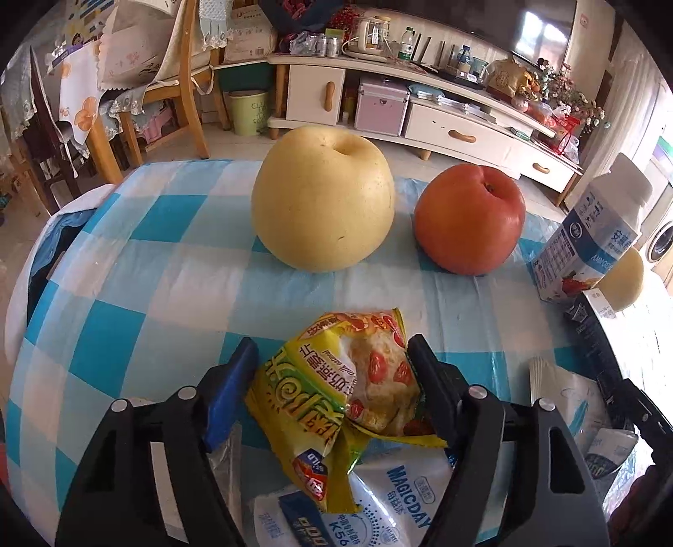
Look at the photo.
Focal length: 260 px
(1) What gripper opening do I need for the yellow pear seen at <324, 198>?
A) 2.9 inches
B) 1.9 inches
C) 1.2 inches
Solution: A
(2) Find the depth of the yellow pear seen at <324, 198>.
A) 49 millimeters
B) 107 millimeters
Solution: B
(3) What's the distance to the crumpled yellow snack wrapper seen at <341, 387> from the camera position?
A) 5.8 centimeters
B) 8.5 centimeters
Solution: B
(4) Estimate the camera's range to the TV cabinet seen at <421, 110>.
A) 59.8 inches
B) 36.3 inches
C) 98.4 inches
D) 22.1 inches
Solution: B
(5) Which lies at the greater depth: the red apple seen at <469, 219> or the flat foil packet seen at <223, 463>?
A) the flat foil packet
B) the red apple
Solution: B
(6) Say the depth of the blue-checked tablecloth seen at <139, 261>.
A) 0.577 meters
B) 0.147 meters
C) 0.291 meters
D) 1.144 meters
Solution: B
